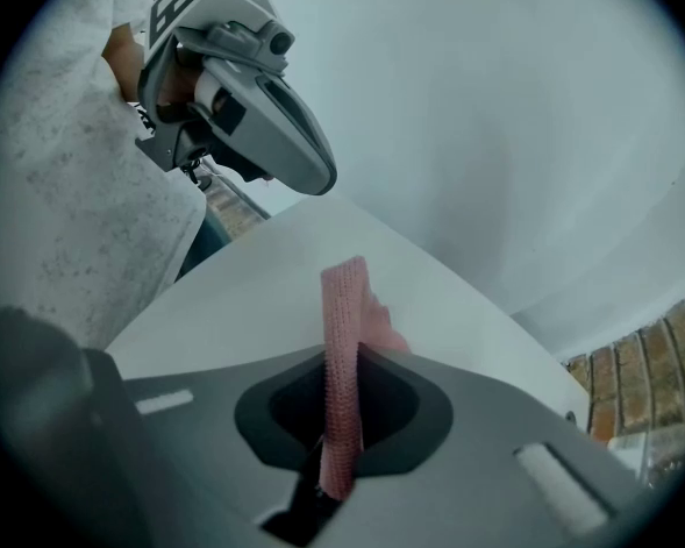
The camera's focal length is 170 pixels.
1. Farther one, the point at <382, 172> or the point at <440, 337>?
the point at <382, 172>
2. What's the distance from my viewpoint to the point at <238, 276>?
0.159 m
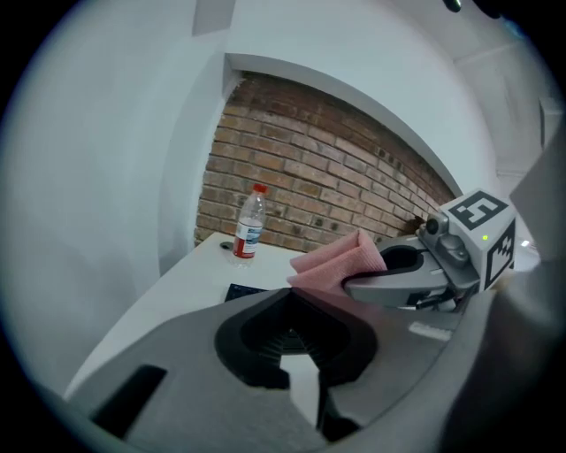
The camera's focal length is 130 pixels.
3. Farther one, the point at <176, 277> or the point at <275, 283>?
the point at <275, 283>
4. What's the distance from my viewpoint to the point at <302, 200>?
0.535 m
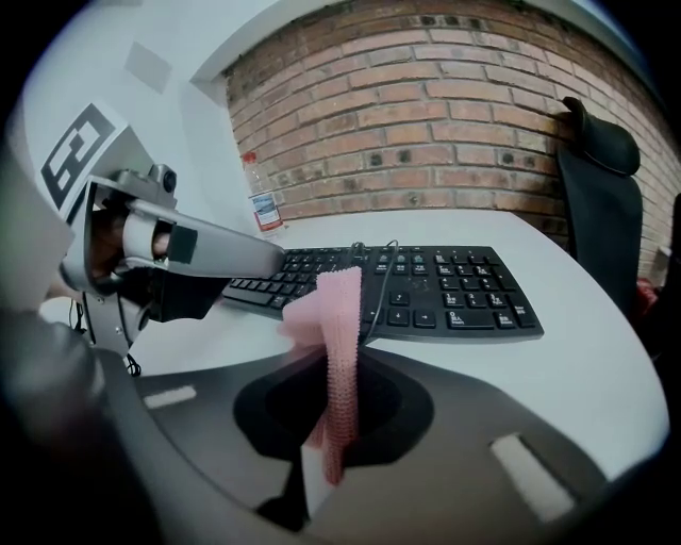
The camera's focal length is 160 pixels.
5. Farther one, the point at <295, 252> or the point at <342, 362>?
the point at <295, 252>
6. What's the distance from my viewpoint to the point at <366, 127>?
0.351 m
